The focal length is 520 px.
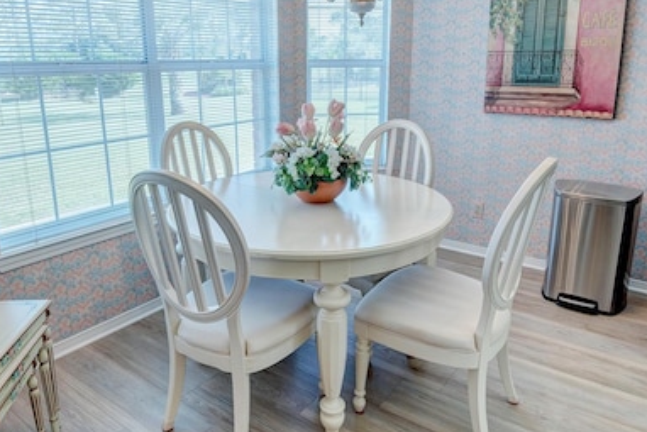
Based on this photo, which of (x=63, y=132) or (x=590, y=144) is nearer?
(x=63, y=132)

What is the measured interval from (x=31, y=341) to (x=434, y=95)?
2.87 m

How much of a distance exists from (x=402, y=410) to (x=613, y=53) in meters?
2.30

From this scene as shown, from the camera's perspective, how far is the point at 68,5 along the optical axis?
229cm

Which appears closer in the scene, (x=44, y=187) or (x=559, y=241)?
(x=44, y=187)

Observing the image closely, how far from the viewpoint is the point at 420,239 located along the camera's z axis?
71.5 inches

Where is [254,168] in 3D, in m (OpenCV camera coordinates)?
(-0.47, -0.33, 3.50)

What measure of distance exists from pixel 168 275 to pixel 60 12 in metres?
1.39

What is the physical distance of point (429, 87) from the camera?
3626mm

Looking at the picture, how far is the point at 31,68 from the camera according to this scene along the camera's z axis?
2.21 metres

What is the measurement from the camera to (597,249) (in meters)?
2.82

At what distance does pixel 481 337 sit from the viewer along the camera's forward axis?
5.82 feet

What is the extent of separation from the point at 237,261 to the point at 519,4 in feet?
8.41

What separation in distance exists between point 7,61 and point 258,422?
1824mm

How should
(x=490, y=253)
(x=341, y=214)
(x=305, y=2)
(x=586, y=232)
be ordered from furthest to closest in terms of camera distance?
(x=305, y=2)
(x=586, y=232)
(x=341, y=214)
(x=490, y=253)

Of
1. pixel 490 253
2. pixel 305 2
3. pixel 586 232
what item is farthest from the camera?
pixel 305 2

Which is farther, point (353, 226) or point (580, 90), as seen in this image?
point (580, 90)

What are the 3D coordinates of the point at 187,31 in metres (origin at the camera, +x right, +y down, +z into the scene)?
(-0.78, -1.05, 2.85)

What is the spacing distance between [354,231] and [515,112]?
6.50 feet

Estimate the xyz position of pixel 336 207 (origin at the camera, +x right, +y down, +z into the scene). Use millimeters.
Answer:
(50, -40, 2147)

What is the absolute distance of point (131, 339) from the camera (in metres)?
2.63

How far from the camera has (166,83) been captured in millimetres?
2805

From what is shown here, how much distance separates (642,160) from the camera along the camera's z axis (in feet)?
9.86
